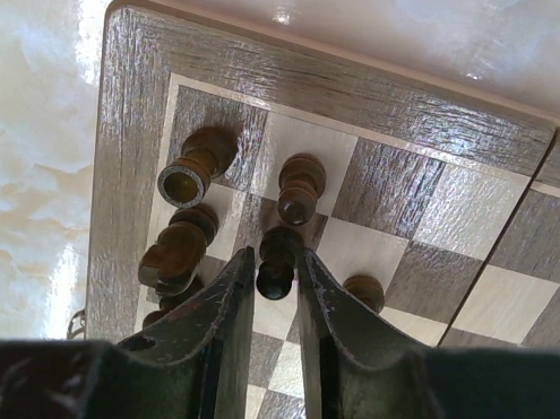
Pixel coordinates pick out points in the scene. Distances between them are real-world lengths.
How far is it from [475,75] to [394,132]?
0.042 meters

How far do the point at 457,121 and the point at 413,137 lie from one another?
1.4 cm

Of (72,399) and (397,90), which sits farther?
(397,90)

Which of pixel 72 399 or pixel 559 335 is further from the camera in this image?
pixel 559 335

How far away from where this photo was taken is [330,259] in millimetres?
164

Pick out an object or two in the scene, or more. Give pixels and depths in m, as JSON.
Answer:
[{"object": "board", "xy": [129, 148], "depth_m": 0.154}, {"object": "dark pawn", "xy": [276, 278], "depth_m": 0.141}, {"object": "knight", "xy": [177, 250], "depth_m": 0.139}, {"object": "dark rook", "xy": [191, 173], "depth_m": 0.121}]

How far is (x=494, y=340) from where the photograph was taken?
0.172m

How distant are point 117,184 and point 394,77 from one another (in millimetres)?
103

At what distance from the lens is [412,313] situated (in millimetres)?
170

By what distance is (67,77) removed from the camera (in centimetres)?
17.1

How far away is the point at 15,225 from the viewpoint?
207 mm

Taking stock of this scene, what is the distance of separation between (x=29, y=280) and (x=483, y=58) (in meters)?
0.225

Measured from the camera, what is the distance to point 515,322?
0.548ft

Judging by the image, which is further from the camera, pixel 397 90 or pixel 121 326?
pixel 121 326

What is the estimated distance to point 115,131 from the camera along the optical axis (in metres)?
0.152

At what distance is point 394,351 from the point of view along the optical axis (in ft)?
0.225

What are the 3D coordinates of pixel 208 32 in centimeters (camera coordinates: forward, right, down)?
(13.3, -2.2, -5.4)

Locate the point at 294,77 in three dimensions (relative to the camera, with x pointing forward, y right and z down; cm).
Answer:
(13.6, 0.5, -4.1)
